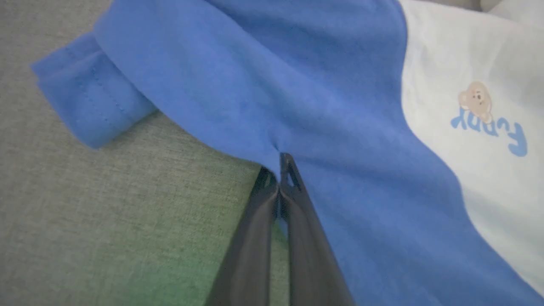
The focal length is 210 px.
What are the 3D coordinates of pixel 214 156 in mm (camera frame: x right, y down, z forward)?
(-30, 6, 114)

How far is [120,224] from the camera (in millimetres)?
100

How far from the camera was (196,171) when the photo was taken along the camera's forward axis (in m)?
0.110

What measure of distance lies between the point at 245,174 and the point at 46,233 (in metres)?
0.101

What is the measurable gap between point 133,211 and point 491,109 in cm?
23.8

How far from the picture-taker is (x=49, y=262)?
9.3 cm

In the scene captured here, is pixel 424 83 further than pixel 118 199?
Yes

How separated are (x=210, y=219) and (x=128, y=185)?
0.150ft

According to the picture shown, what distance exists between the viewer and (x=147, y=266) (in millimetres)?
96

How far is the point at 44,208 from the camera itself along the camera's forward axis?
9.9cm

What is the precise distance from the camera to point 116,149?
0.363ft

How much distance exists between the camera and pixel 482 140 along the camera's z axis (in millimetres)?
137

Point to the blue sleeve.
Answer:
(254, 85)

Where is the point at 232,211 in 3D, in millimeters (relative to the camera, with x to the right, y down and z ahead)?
(-19, 32, 103)

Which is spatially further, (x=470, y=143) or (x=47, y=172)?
(x=470, y=143)

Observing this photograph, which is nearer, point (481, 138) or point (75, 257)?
point (75, 257)

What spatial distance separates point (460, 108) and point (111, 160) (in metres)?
0.224

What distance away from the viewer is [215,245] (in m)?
0.100
